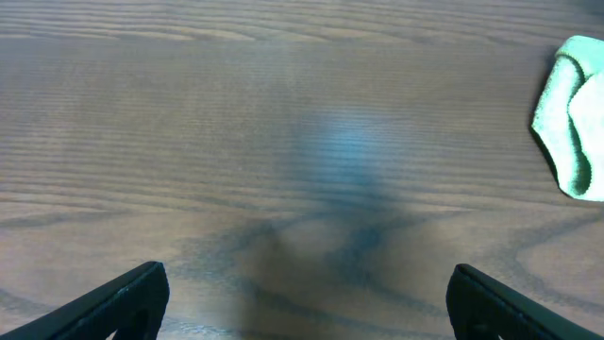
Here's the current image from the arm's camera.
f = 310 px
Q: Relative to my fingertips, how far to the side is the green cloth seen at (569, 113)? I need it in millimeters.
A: 226 mm right
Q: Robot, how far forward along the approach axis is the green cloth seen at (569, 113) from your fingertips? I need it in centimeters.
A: roughly 18.3 cm
